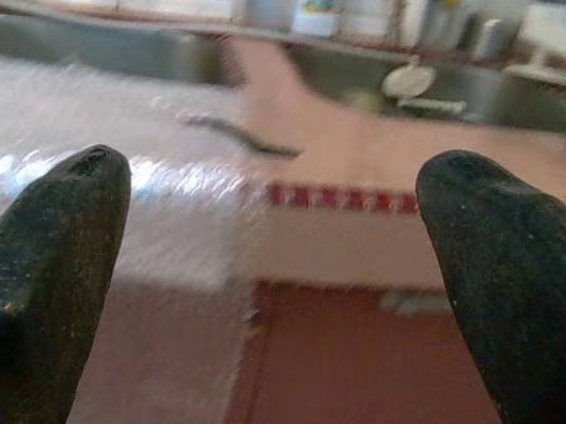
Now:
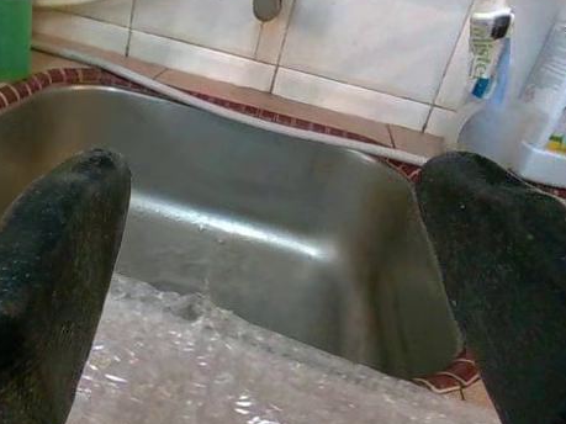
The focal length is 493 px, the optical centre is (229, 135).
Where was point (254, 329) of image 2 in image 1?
[98, 76]
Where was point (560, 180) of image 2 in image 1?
[318, 30]
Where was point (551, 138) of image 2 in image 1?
[305, 4]
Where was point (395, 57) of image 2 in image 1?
out of view
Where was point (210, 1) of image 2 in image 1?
out of view
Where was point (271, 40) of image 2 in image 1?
out of view
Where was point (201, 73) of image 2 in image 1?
[63, 0]
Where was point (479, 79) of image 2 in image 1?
out of view
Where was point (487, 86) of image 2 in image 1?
out of view
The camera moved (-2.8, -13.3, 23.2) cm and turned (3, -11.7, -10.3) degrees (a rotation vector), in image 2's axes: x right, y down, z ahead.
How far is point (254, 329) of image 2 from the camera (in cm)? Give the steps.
Same point in image 1: (98, 76)
Lens distortion: small
Corrected for the turn = (98, 76) rotated by (-3, 11.7, 10.3) degrees = (211, 91)
Parallax in y = 91 - 329 = -238 px
Pixels from centre = 91 - 135 = -44 px
Depth = (focal length * move down - pixels from centre * move ahead) / parallax = (493 * (-13.3) - (-44) * 23.2) / (-238) = (-6556.9 - (-1020.8)) / (-238) = -5536.1 / (-238) = 23.3 cm
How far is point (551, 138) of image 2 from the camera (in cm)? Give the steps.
Same point in image 1: (305, 4)
Lens distortion: small
Corrected for the turn = (305, 4) rotated by (-3, 11.7, 10.3) degrees = (432, 50)
Parallax in x = 432 - 551 = -119 px
Pixels from centre = 432 - 229 = 203 px
Depth = (focal length * move right - pixels from centre * move ahead) / parallax = (493 * (-2.8) - 203 * 23.2) / (-119) = (-1380.4 - 4709.6) / (-119) = -6090 / (-119) = 51.2 cm
